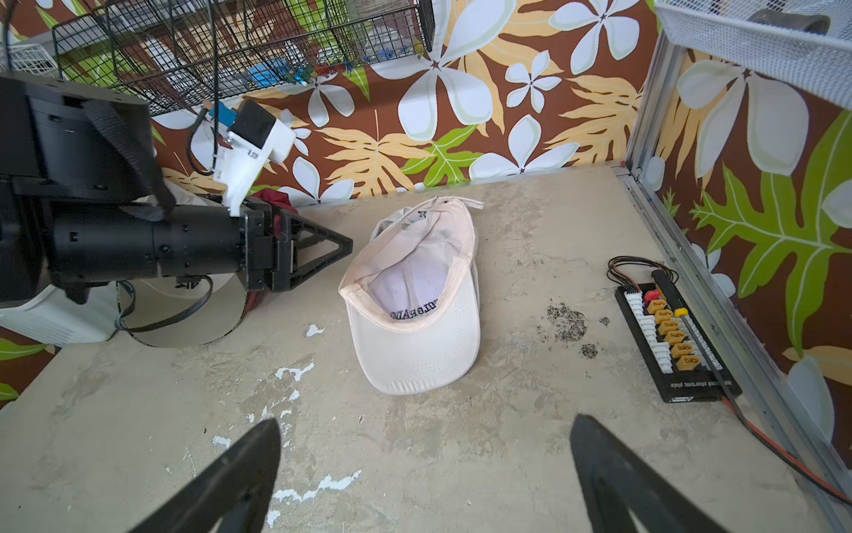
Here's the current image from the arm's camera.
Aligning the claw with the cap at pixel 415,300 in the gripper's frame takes 0.7 inches left and 6.6 inches down.
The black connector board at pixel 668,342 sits 14.9 inches from the gripper's fingertips.
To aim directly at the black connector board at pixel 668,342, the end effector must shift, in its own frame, down.
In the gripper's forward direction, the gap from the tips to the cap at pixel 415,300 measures 13.3 inches.
